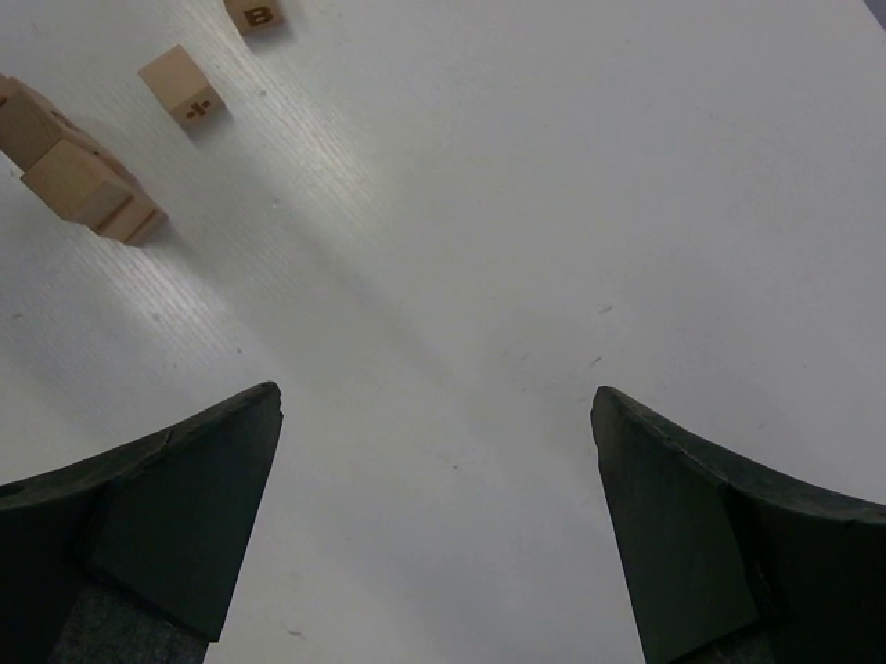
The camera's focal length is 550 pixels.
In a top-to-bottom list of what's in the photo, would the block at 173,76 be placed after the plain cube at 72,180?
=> No
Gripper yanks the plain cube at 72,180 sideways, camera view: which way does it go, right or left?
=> Right
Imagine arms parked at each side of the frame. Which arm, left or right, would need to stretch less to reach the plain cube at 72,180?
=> Left
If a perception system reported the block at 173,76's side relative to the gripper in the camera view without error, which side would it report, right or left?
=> Left
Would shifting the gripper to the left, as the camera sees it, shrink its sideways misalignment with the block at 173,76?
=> Yes
